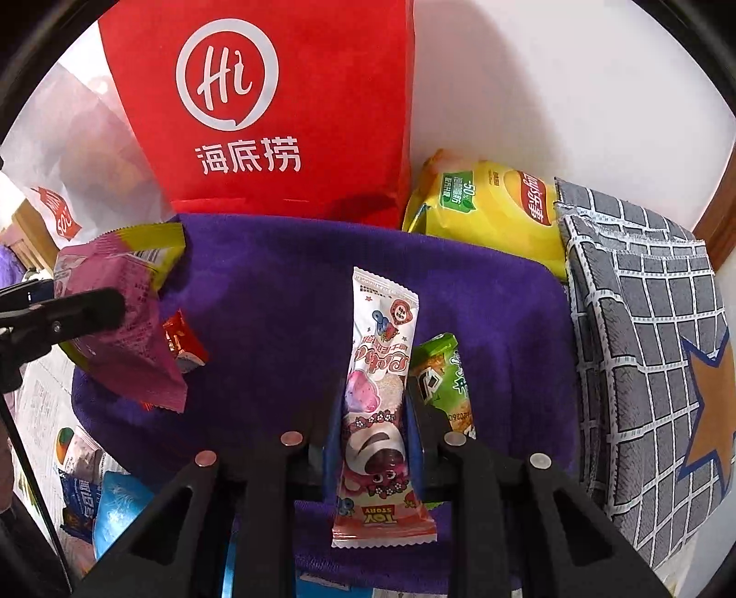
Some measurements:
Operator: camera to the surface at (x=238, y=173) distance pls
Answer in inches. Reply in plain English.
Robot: The estimated depth of the surface at (x=238, y=173) from the camera is 6.9 inches.
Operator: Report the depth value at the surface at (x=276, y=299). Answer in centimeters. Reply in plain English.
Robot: The surface at (x=276, y=299) lies at roughly 20.1 centimeters from the camera.
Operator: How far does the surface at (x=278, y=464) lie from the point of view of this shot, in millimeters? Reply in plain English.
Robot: Along the camera's viewing axis, the surface at (x=278, y=464) is 65 millimeters out.
